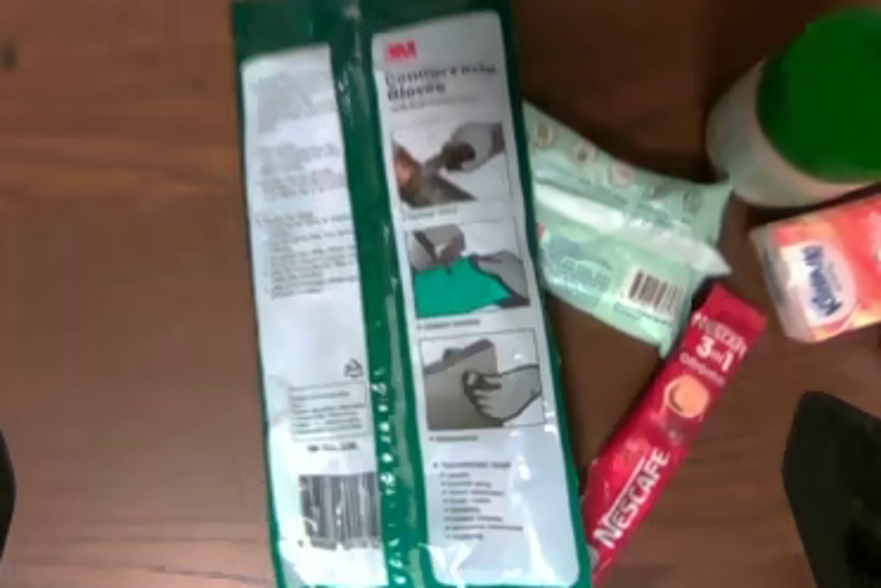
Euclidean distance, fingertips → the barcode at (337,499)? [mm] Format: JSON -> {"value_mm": 255}
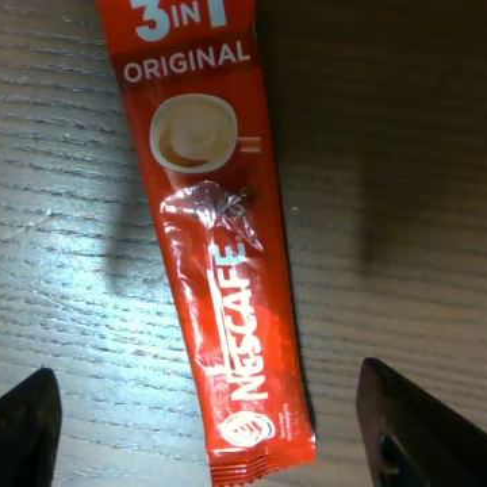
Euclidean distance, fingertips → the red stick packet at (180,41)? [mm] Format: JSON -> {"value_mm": 75}
